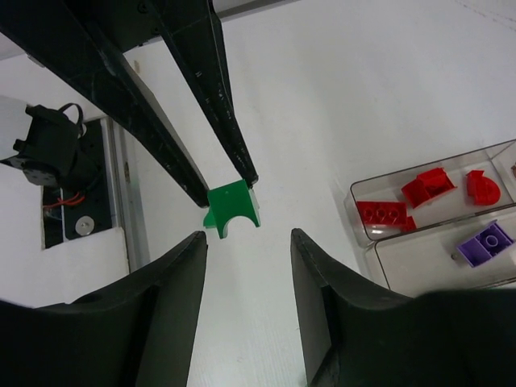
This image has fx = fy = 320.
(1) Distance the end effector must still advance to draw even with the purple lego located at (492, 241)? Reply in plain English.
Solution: Something like 4.8 inches.
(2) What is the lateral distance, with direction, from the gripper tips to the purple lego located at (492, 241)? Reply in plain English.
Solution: I'd say 11.4 inches to the right.
